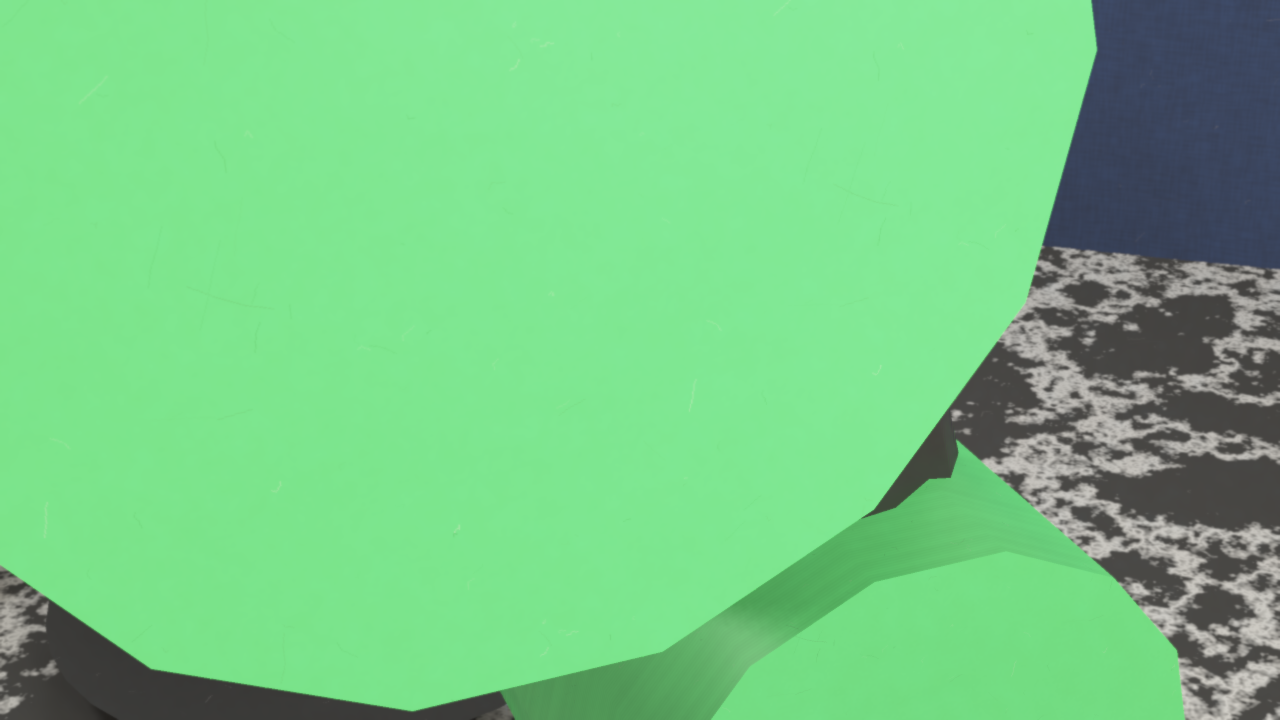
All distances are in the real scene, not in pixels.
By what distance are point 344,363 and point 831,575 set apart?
6.32 inches

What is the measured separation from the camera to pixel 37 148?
13.1 centimetres

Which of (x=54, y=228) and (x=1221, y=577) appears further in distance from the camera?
(x=1221, y=577)

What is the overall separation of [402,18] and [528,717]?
231 mm

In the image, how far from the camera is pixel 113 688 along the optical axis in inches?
23.96

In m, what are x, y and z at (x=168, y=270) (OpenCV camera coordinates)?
(-0.035, -0.007, 0.138)

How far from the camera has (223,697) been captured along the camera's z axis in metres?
0.612

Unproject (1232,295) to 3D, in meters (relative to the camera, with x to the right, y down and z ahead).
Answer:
(0.279, -0.030, 0.889)

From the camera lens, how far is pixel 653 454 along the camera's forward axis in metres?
0.160

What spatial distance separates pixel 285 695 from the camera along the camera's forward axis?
619mm

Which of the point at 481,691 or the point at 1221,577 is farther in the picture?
the point at 1221,577

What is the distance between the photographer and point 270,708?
1.984ft

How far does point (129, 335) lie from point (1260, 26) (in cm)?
108.8

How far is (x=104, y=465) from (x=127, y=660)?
510 millimetres

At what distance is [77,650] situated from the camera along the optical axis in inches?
24.72

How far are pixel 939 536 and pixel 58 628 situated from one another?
1.383 feet

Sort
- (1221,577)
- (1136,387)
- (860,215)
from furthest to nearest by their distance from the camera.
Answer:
1. (1136,387)
2. (1221,577)
3. (860,215)

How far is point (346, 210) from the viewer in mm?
141

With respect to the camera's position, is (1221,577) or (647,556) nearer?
(647,556)

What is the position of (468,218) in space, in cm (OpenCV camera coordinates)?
(-1.3, -1.1, 14.5)

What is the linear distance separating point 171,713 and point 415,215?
48.7 centimetres

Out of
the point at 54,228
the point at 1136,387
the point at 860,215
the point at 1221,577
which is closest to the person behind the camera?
the point at 54,228

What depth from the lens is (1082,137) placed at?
46.99 inches
